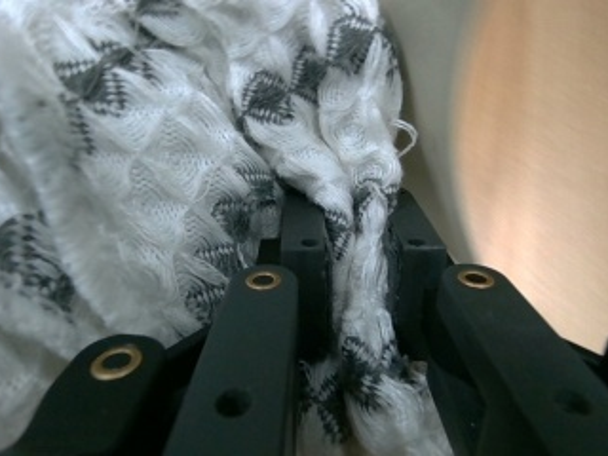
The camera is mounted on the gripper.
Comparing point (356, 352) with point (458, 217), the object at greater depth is point (458, 217).
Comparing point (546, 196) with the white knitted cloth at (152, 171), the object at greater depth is point (546, 196).
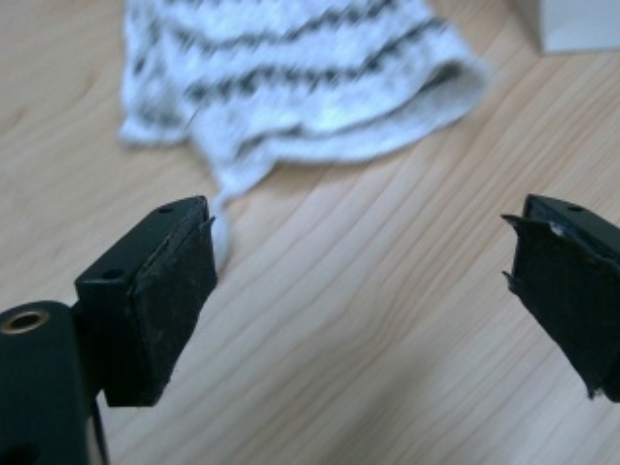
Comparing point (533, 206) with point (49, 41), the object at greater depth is point (49, 41).
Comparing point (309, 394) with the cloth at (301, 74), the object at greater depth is the cloth at (301, 74).
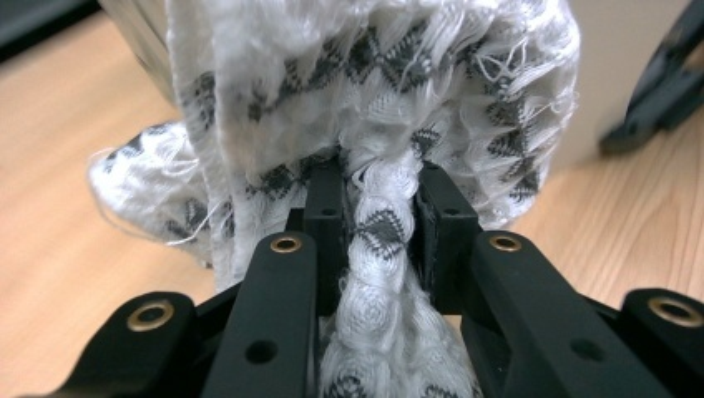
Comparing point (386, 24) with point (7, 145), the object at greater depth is point (7, 145).
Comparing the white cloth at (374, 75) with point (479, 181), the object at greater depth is point (479, 181).
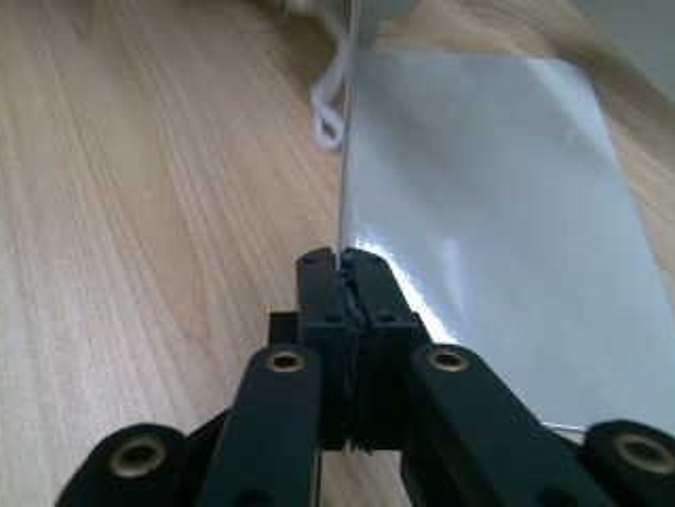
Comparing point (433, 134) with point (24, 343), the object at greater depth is point (433, 134).
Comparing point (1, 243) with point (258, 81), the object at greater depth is point (258, 81).
